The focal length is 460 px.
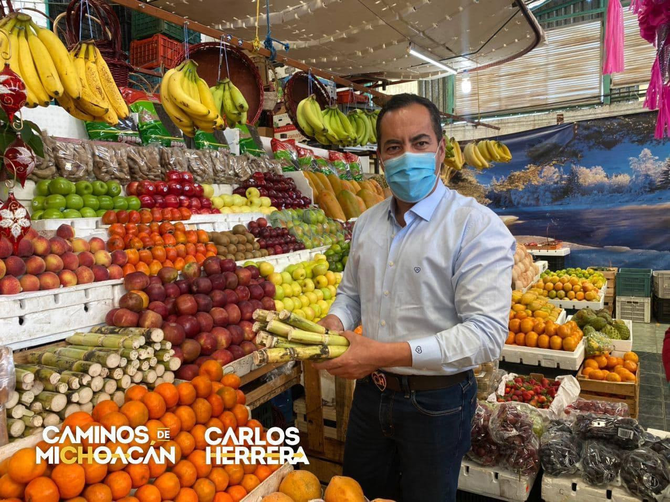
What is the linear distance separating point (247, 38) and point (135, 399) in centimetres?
376

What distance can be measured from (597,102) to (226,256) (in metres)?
9.19

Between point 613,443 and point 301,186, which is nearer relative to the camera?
point 613,443

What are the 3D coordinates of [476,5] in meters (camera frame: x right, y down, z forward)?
(1.26, -2.19, 4.12)

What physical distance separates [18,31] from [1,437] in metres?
1.93

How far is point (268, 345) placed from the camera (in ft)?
4.44

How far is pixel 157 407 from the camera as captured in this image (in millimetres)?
1701

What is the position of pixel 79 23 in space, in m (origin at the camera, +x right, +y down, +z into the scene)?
(-1.52, -1.35, 2.75)

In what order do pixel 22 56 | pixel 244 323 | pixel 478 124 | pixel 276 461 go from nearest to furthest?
pixel 276 461
pixel 22 56
pixel 244 323
pixel 478 124

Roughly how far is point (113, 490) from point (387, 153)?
1.41 metres

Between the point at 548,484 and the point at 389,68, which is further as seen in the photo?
the point at 389,68

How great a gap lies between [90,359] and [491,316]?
169 cm

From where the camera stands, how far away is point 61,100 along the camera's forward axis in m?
2.47

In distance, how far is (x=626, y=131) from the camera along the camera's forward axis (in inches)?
336

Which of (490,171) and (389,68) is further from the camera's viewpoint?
(490,171)

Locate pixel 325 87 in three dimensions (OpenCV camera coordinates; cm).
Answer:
(-10, -173, 488)

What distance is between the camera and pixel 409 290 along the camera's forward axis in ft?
5.32

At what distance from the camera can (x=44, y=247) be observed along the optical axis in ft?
7.95

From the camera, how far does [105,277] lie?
8.69ft

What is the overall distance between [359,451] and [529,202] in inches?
350

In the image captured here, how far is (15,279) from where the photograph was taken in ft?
7.18

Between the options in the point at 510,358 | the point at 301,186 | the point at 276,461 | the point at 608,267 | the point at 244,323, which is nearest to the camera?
the point at 276,461

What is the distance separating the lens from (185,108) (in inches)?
117
